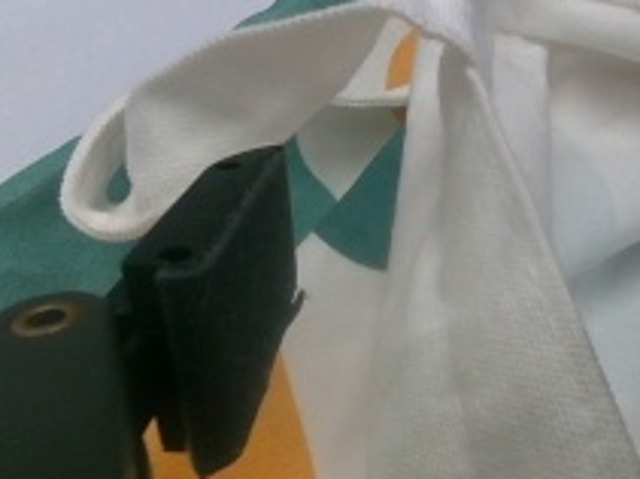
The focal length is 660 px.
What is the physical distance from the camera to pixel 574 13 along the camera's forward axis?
201 millimetres

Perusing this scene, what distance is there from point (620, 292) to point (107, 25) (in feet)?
0.68

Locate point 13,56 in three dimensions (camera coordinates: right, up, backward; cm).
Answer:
(-10.6, 6.4, -25.7)

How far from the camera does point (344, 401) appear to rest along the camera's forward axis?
186mm

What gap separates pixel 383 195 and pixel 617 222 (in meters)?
0.07

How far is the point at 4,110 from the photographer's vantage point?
0.803ft

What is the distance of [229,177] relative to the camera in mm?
101

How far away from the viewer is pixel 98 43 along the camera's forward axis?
259 millimetres

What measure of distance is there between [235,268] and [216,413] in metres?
0.02

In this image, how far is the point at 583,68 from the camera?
0.673ft

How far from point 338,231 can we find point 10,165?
0.11 metres

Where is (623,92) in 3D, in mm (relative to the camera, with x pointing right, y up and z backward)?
(100, 49, -204)

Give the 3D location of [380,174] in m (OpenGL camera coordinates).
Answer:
(0.020, 0.020, -0.208)

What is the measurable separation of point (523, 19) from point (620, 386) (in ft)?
0.40

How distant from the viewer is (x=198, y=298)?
0.08 meters

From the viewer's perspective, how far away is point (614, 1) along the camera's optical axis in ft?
0.64

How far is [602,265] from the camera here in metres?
0.20

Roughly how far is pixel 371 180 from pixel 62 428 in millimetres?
155
